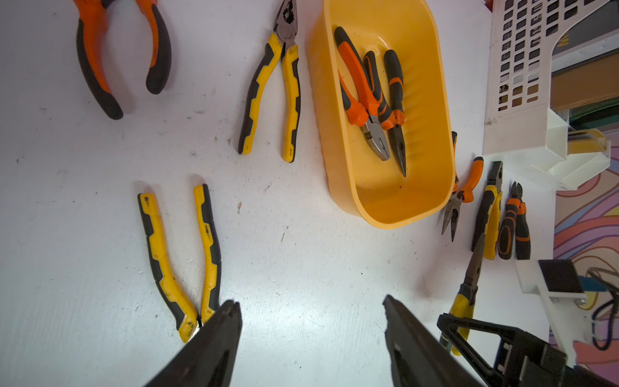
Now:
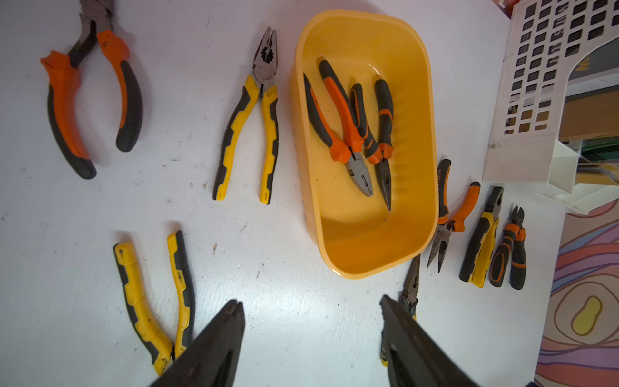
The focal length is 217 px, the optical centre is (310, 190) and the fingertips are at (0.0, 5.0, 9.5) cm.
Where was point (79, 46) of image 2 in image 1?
out of view
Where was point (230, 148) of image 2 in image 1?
[255, 100]
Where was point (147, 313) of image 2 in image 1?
[172, 271]
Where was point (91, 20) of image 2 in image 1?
out of view
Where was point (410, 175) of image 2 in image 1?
[423, 140]
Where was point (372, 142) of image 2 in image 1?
[386, 108]
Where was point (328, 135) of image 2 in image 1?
[347, 97]
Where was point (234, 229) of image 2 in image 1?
[258, 188]
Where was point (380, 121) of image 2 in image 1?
[390, 90]
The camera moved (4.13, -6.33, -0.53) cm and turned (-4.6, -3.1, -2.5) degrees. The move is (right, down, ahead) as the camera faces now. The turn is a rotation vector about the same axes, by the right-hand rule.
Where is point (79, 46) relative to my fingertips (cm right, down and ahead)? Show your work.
In image 1: out of view, so can't triangulate
Depth: about 17.3 cm
Right of the camera: about -18.5 cm
Down from the camera: about -10.7 cm
Offset = (right, down, depth) - fingertips = (-18.5, -10.7, 17.3) - (0.0, 5.0, 9.5) = (-18.5, -15.7, 7.8) cm
Between the fingers? no
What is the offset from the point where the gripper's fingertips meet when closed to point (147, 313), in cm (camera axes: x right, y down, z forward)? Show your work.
In image 1: (172, 271)
Lens distortion: small
Corrected for the turn = (172, 271) rotated by (4.6, 3.1, 2.5) degrees = (188, 244)
Disparity in y = 244 - 313 = -69 px
Pixels from centre = 244 - 190 = 54 px
Depth = (focal length * move down - pixels from centre * move ahead) / disparity = (217 * (-6.33) - 54 * (-0.53)) / (-69) = (-1373.61 - (-28.62)) / (-69) = -1344.99 / (-69) = 19.5 cm
Right of the camera: about -14.7 cm
Down from the camera: about 10.5 cm
Offset = (right, down, depth) - fingertips = (-14.7, 10.5, 19.5) - (0.0, 5.0, 9.5) = (-14.7, 5.5, 10.0) cm
Between the fingers? no
